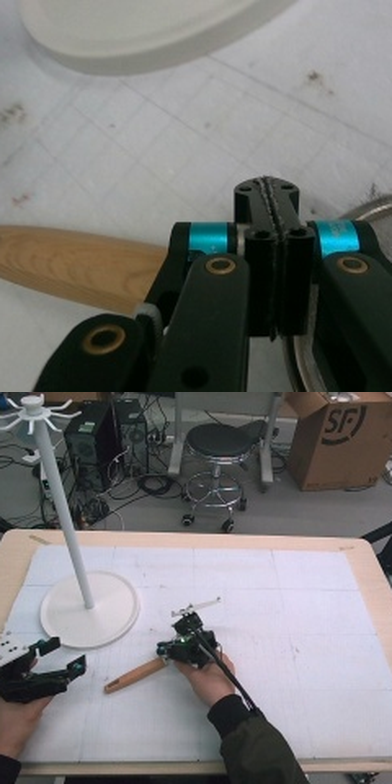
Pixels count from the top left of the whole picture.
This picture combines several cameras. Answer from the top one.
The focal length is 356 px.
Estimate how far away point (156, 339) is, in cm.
6.3
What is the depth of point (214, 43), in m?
0.15
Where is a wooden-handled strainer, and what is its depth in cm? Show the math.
Pixel: (69, 262)
Edge pixels: (52, 294), (65, 230)
Apparent size = √((65 - 52)² + (294 - 230)²) = 65 px
True size ≈ 2.4 cm
Distance from the camera = focal length × true size / apparent size = 356 × 2.4 / 65 = 13.1 cm
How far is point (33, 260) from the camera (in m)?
0.13
